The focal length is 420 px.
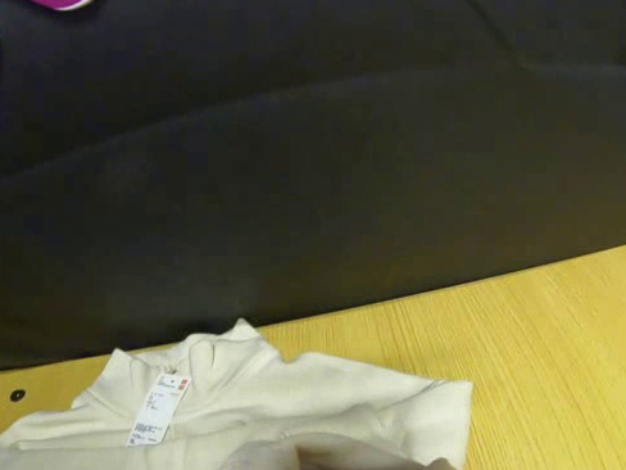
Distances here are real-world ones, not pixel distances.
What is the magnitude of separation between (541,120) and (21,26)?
1.116ft

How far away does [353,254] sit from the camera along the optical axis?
0.332 metres

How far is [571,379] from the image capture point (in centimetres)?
25.5

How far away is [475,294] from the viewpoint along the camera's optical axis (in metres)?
0.369

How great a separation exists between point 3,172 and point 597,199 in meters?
0.480

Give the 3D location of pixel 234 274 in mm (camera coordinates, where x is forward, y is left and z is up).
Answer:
(328, 64, -36)

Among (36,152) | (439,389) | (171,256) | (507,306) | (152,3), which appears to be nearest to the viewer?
(152,3)

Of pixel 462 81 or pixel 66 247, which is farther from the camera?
pixel 66 247

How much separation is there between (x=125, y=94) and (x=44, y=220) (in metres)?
0.125

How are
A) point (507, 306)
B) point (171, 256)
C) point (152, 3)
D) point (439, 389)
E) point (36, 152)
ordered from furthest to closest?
point (507, 306), point (171, 256), point (439, 389), point (36, 152), point (152, 3)

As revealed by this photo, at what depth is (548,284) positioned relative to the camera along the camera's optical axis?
1.163ft

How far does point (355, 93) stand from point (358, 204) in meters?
0.094

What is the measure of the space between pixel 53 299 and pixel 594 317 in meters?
0.488

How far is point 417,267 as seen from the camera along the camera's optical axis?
35.4 cm

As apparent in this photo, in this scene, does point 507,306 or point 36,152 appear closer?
point 36,152

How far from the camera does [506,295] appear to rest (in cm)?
35.8

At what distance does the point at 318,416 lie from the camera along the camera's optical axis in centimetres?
27.4

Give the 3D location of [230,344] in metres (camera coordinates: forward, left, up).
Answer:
(0.369, 0.077, -0.117)

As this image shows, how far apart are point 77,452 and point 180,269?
8.25 inches

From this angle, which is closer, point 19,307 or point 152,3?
point 152,3

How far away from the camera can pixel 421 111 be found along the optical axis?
0.817 feet

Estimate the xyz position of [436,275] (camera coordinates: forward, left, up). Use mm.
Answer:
(365, -114, -39)

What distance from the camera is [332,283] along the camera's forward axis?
0.355m
